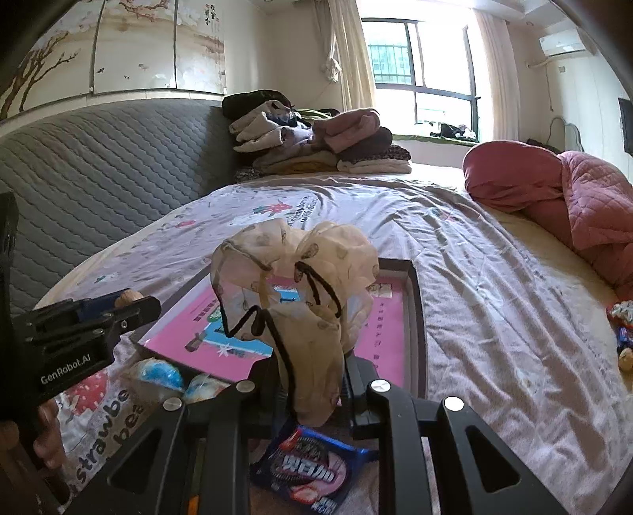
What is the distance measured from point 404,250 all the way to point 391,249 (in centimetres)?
2.3

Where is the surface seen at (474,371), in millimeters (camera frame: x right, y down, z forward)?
(152, 89, 181)

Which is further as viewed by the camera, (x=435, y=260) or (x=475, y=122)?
(x=475, y=122)

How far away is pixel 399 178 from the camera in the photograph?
0.979 m

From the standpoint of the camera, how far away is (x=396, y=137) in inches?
91.41

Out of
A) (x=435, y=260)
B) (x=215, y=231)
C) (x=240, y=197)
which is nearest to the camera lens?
(x=435, y=260)

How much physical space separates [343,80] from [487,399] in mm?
2834

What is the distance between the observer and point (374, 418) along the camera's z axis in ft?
0.214

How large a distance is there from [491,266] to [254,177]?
126.3 centimetres

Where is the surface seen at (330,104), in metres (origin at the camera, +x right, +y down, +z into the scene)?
(0.177, -1.932, 2.219)

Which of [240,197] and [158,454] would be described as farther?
[240,197]

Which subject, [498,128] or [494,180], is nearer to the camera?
[494,180]

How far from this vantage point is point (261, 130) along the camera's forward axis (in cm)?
115.4

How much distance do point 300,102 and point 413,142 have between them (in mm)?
1364

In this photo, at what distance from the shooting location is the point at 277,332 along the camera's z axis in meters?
0.087

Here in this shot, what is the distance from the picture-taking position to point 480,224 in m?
0.460

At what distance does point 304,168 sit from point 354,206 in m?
0.747

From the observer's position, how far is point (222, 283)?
111 millimetres

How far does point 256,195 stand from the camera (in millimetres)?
792

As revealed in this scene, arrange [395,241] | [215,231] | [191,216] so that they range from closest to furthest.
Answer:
[395,241], [215,231], [191,216]

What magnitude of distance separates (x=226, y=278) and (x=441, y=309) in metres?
0.257

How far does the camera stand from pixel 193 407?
66mm

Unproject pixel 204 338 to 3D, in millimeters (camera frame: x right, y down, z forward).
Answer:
(-128, 72, 258)
